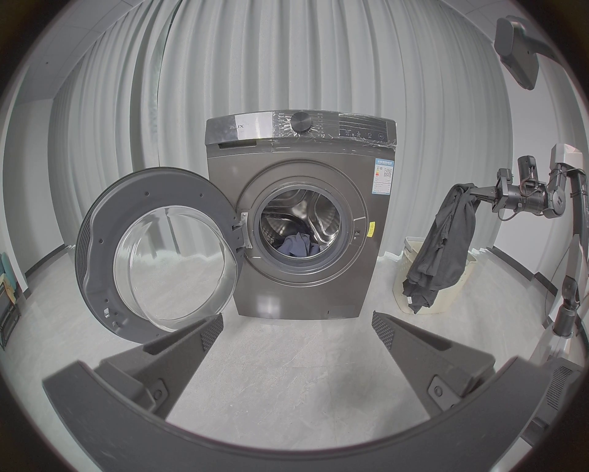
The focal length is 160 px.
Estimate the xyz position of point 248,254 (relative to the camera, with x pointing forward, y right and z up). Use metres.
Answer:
(0.583, -0.175, -0.073)

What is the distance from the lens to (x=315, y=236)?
0.86 meters

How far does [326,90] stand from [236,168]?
871 mm

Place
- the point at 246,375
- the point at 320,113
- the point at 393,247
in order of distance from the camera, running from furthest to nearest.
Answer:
the point at 393,247 > the point at 246,375 > the point at 320,113

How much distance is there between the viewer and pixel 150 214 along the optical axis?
0.26 m

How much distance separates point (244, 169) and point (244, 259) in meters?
0.32

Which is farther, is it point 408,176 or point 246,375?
point 408,176

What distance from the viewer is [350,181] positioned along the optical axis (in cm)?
46.1

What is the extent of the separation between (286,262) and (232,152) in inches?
16.98

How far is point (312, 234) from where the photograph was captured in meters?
0.86

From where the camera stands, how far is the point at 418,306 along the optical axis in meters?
0.58

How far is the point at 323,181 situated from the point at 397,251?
3.702ft

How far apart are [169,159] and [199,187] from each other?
0.97 meters

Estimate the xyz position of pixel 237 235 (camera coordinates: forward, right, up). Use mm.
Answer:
(486, -181, -1)

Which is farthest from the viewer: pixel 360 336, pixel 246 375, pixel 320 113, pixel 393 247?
pixel 393 247

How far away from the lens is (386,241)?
1.18 m

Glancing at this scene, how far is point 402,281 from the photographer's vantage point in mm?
733

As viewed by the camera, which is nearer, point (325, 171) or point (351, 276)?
point (325, 171)

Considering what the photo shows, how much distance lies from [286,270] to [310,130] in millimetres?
480

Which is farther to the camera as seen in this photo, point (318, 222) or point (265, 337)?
point (318, 222)

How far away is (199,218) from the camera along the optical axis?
0.36 meters

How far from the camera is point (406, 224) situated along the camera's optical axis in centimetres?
110.6

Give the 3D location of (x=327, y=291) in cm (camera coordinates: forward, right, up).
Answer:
(63.3, 13.6, -23.2)
